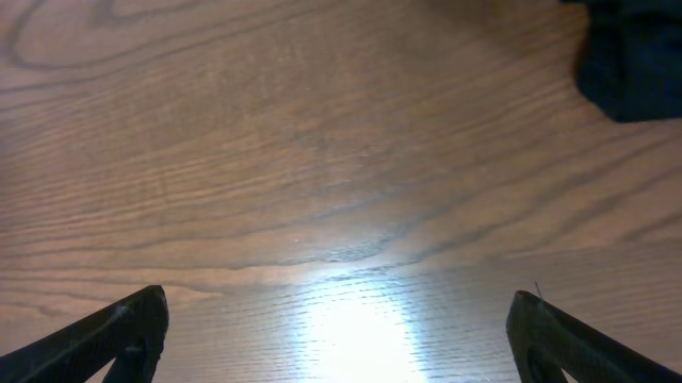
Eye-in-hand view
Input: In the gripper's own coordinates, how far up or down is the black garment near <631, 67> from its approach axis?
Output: 55 mm up
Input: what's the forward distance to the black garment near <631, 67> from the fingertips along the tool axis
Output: 120 mm
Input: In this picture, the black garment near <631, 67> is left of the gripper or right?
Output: Right
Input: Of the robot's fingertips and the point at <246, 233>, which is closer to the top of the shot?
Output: The point at <246, 233>
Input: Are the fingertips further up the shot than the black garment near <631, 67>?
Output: No
